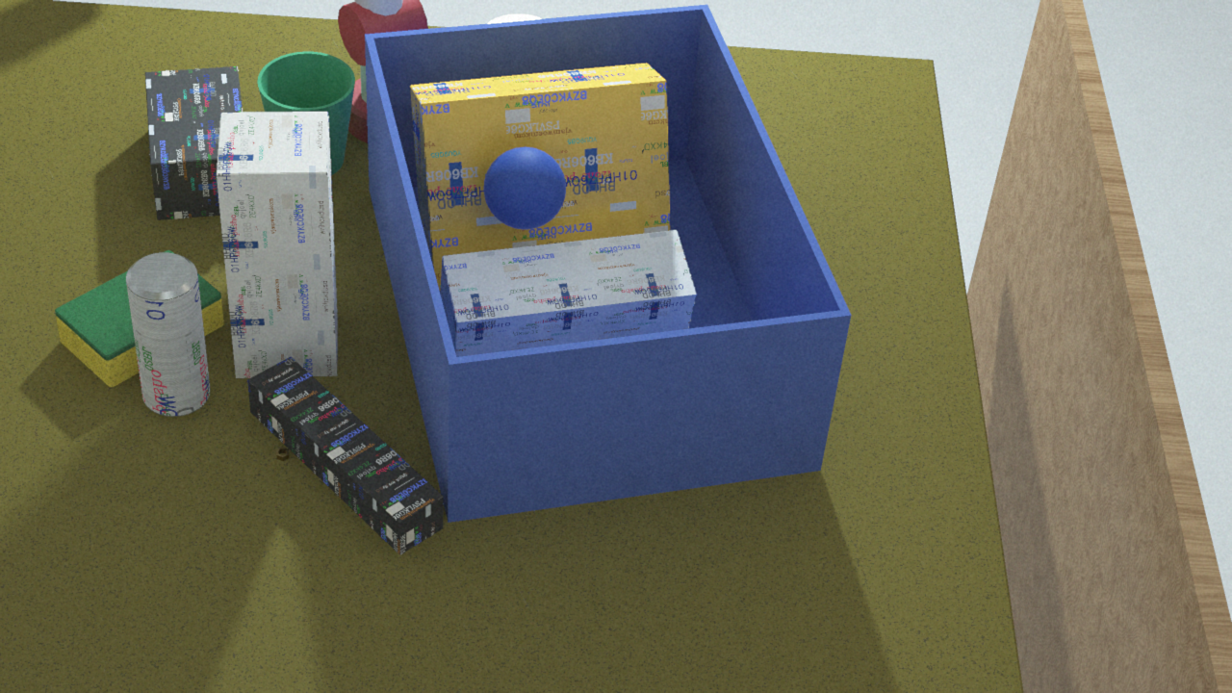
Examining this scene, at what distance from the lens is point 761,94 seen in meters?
1.968

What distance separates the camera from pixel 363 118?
6.080ft

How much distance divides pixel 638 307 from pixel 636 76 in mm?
200

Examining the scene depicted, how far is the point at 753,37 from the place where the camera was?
10.709ft

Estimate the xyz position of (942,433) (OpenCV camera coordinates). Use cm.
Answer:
(26.6, 7.1, 165.6)

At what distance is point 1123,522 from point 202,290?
761 millimetres

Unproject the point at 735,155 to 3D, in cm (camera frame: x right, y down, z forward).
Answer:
(10.1, -16.2, 172.2)

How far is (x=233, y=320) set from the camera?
1.604 metres

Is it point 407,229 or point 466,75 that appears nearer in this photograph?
point 407,229

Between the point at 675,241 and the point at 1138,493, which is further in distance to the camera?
the point at 675,241

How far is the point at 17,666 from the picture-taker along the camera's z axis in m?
1.435

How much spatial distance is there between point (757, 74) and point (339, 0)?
143.0 cm

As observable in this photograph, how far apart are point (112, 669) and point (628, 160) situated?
1.941ft

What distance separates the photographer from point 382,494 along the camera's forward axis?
1.520 meters

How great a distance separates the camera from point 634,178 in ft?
5.599

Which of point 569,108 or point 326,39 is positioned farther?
point 326,39

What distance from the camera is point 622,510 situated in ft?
5.166
